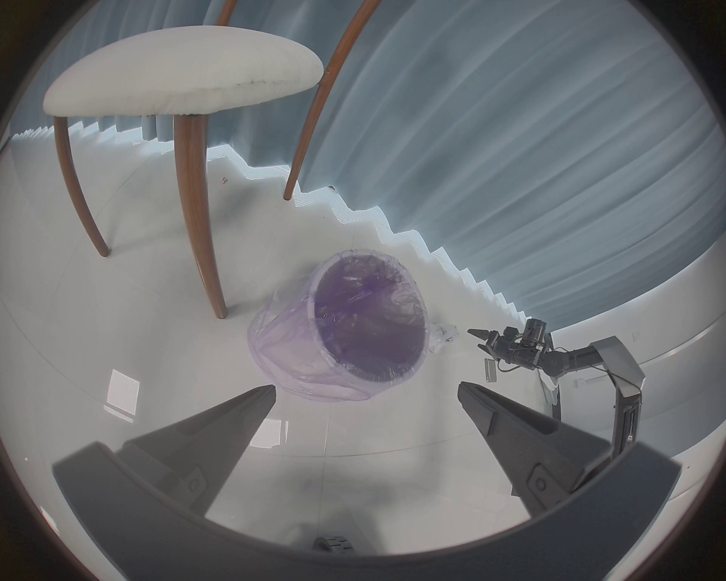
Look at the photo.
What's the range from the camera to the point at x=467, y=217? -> Approximately 69.9 centimetres
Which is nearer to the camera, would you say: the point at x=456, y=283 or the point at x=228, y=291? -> The point at x=228, y=291
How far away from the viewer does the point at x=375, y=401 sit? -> Approximately 51.4 centimetres
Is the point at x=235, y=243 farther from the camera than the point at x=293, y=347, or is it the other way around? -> The point at x=235, y=243
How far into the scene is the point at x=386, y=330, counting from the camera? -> Approximately 40.2 centimetres
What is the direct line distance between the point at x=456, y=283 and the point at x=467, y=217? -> Approximately 37.5 centimetres
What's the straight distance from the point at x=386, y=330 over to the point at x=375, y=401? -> Approximately 26.1 centimetres
